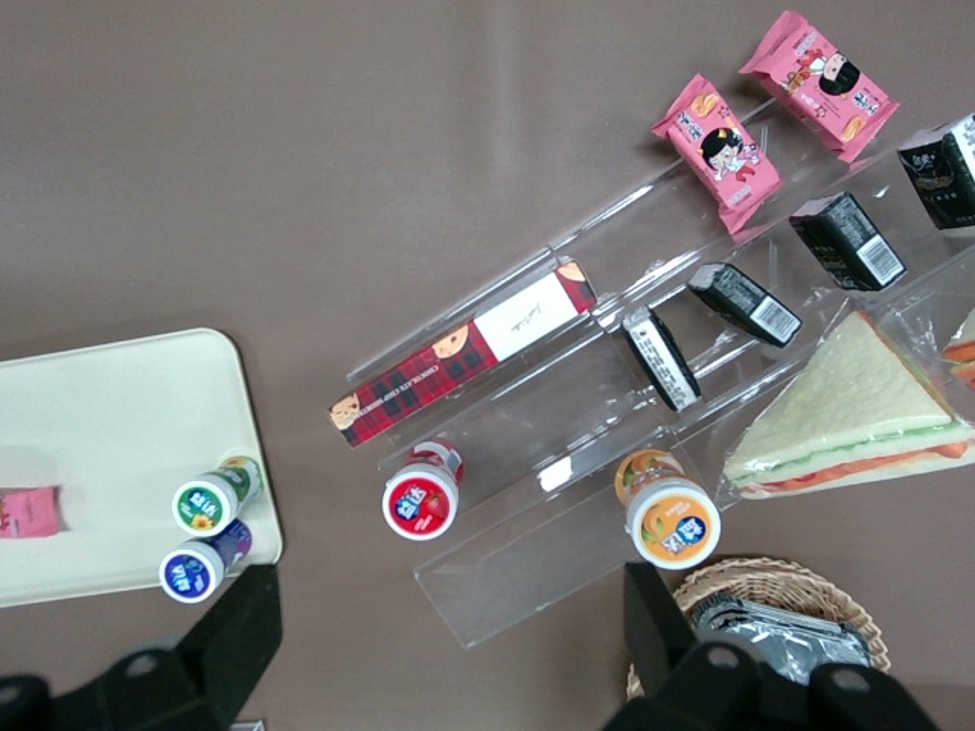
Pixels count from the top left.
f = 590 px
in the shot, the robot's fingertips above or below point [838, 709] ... Above.
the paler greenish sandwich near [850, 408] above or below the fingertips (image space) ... Above.
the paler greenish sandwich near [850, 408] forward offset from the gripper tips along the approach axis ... 0.208 m.
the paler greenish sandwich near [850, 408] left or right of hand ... Right.
